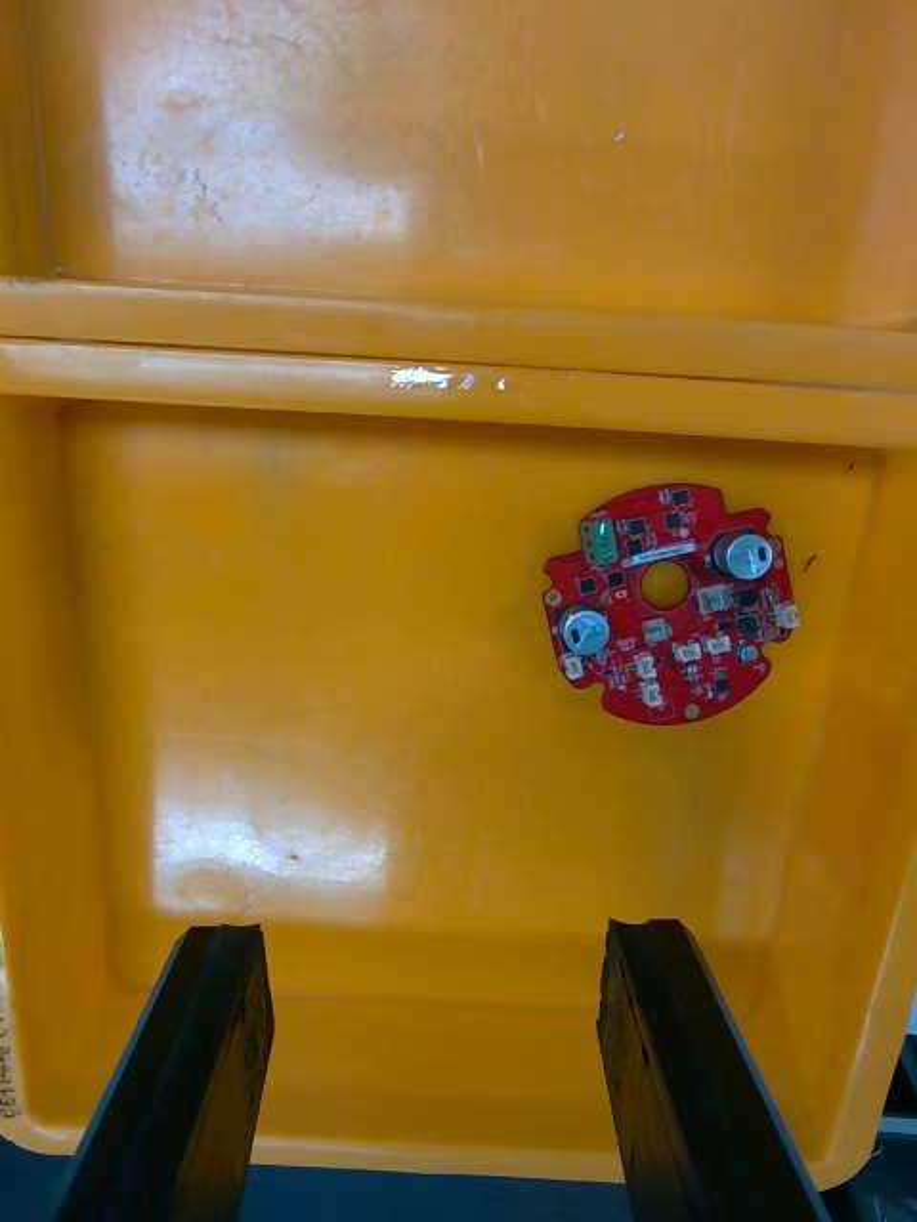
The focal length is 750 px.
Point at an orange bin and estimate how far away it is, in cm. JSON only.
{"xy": [297, 405], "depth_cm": 20.9}
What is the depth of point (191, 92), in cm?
24.2
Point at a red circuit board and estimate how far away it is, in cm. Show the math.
Position in the image: (711, 652)
Endpoints: (551, 630), (790, 578)
Size in the image = √((790 − 551)² + (630 − 578)²) = 245 px
True size ≈ 9.2 cm
Distance from the camera = focal length × true size / size in the image = 750 × 9.2 / 245 = 28.2 cm
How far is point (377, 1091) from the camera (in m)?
0.309
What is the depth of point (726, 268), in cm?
25.6
